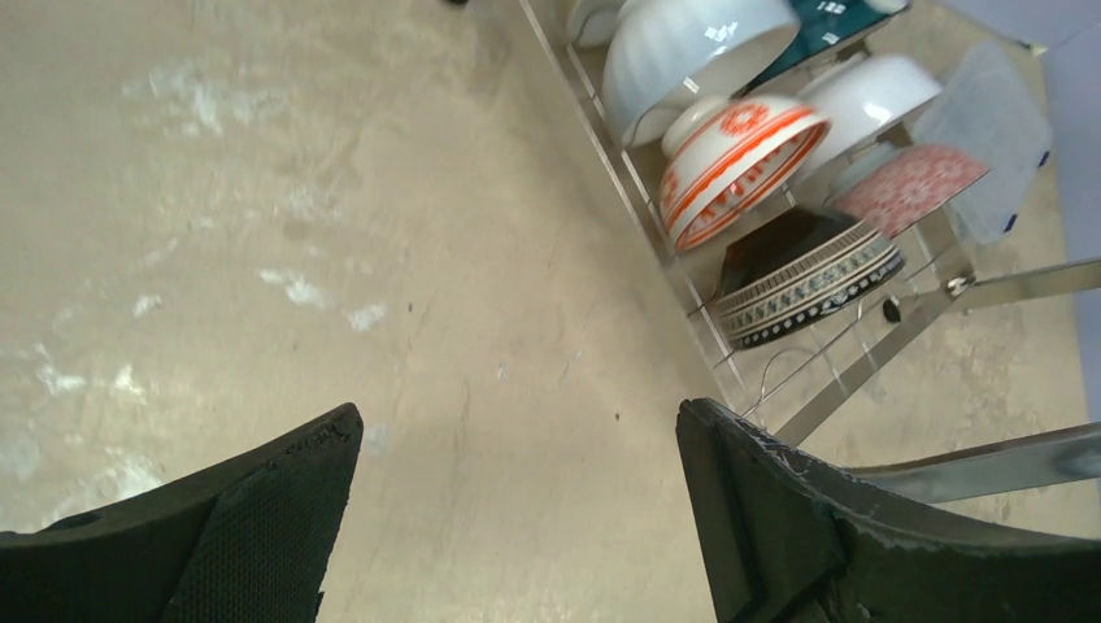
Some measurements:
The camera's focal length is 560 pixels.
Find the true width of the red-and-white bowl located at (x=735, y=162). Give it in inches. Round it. 4
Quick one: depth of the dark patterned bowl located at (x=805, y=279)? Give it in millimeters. 298
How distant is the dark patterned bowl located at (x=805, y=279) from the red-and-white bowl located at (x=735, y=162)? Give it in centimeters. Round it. 7
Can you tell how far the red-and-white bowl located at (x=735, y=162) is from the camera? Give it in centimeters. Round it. 29
